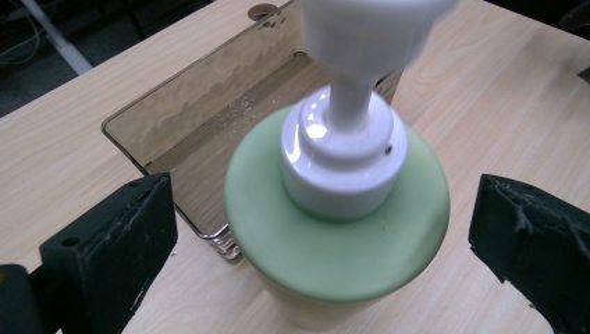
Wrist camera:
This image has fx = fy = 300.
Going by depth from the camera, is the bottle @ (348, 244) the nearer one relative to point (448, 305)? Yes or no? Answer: Yes.
